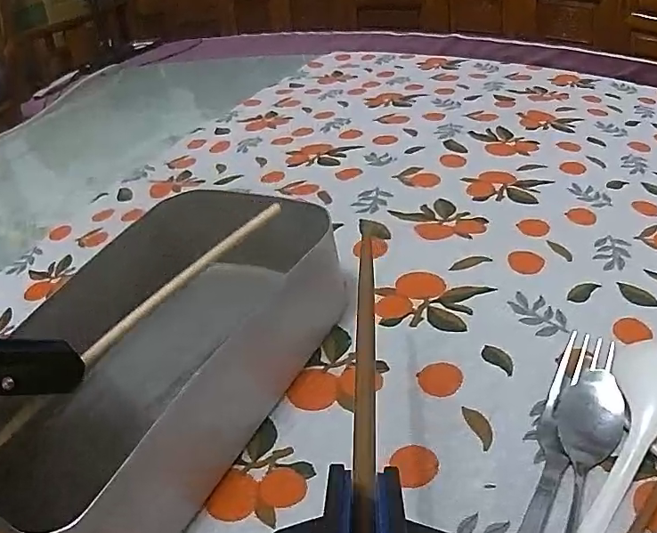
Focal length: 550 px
Please report the distance between the lens and the spot at column 399, row 142. Use inches. Tell me briefly.
Somewhere near 18.3 inches.
Tell me the distance from the viewpoint to the spot at column 197, row 516. Use inches. Tell me briefly.
Estimated at 8.1 inches.
Between the spot at column 552, row 31 and the spot at column 125, row 513, which is nearer the lens? Answer in a sentence.
I'd say the spot at column 125, row 513.
Please estimate how far the spot at column 125, row 513 lies from the spot at column 404, row 335. Use inches. Tell me briefly.
Roughly 6.4 inches in a straight line.
